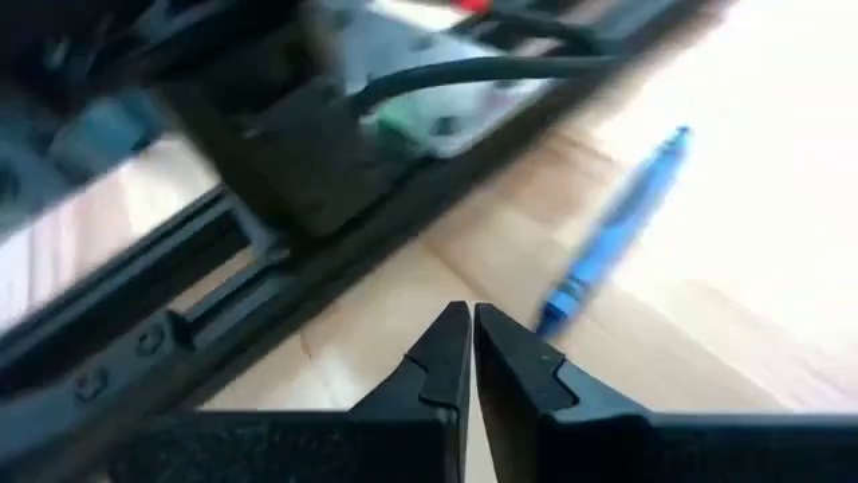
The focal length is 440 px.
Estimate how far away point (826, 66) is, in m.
0.152
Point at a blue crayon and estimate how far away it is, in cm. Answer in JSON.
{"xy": [610, 235], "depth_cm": 13.7}
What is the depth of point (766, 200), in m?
0.130
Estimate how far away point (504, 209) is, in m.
0.156
